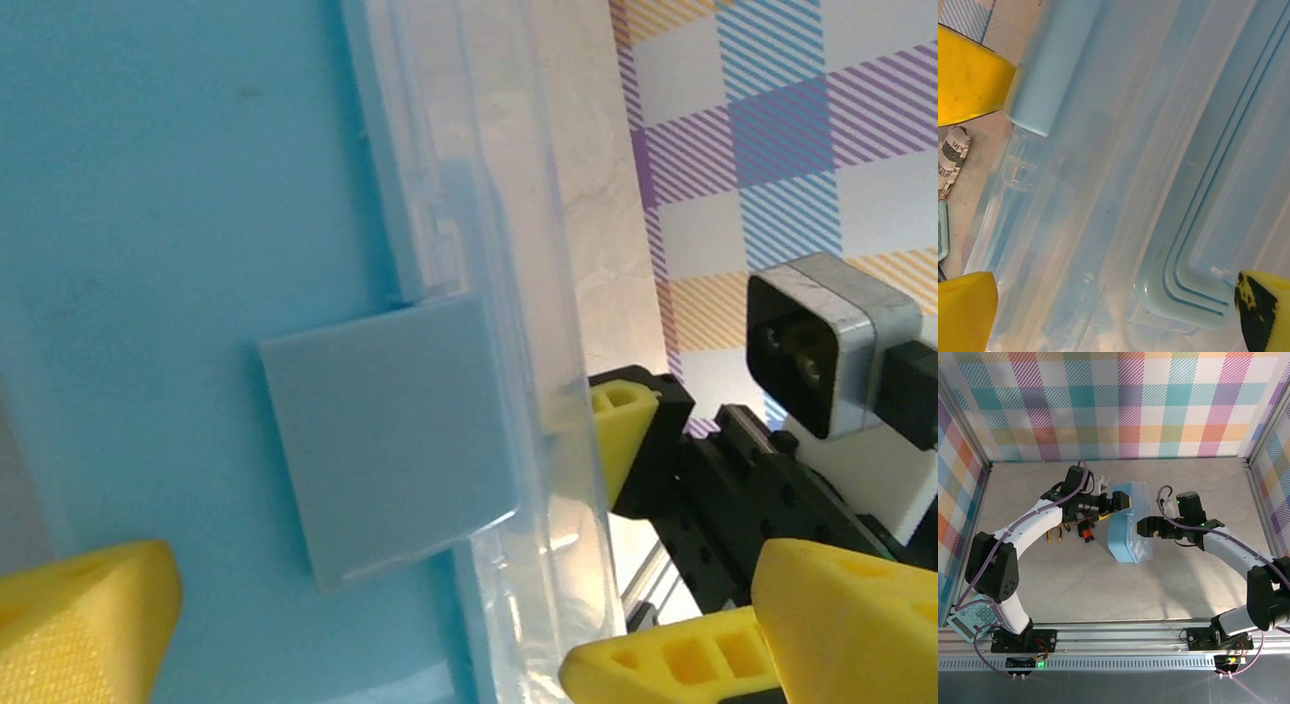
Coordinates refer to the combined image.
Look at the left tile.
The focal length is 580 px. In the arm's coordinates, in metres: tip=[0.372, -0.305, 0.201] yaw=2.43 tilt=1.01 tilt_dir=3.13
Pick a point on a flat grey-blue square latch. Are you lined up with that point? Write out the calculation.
Flat grey-blue square latch: at (389, 433)
Spot straight below the gripper: (364, 551)
Offset right in the image: about 0.002 m
Offset up in the image: about 0.023 m
Image right, in the arm's axes = (cos(yaw), sin(yaw)) = (cos(2.43), sin(2.43)) = (-0.757, 0.653)
Image up, in the arm's axes = (-sin(yaw), cos(yaw)) = (-0.653, -0.757)
Move = offset right * image right + offset up * image up = 0.002 * (-0.757, 0.653) + 0.023 * (-0.653, -0.757) = (-0.017, -0.016) m
Goal = tip + move = (0.372, -0.305) + (-0.017, -0.016) = (0.355, -0.321) m
Distance to move = sqrt((-0.017)^2 + (-0.016)^2) = 0.023 m
Lined up (within 0.02 m)? 0.023 >= 0.02, so no
